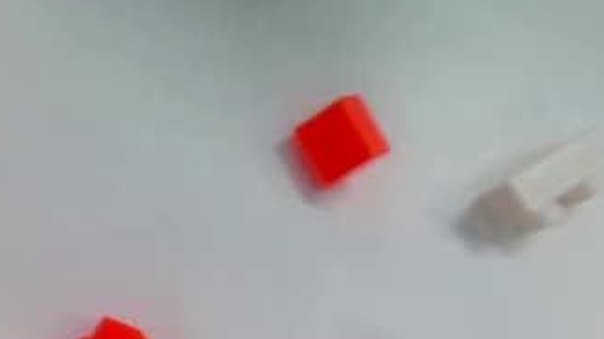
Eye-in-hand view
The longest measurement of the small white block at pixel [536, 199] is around 3 cm.
